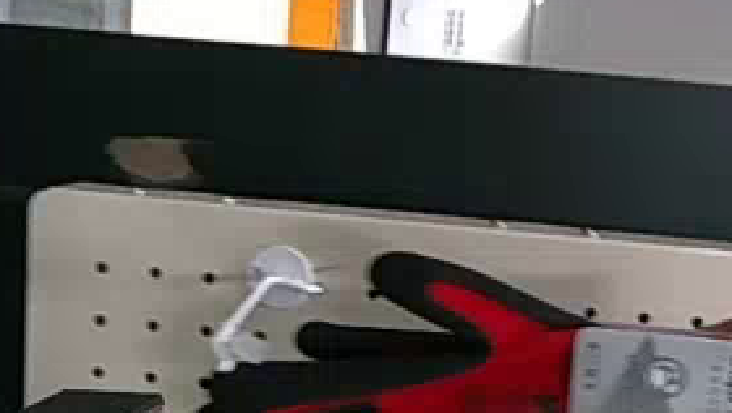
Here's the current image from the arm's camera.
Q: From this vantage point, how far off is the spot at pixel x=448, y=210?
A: 33.3 centimeters from the camera.
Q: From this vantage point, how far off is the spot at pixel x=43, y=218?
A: 32.1 centimeters from the camera.
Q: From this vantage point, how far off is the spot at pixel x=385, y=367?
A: 21.9 centimeters from the camera.
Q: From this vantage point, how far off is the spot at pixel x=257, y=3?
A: 161.9 centimeters from the camera.
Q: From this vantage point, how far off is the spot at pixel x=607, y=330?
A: 20.3 centimeters from the camera.
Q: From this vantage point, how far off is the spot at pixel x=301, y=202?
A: 34.0 centimeters from the camera.
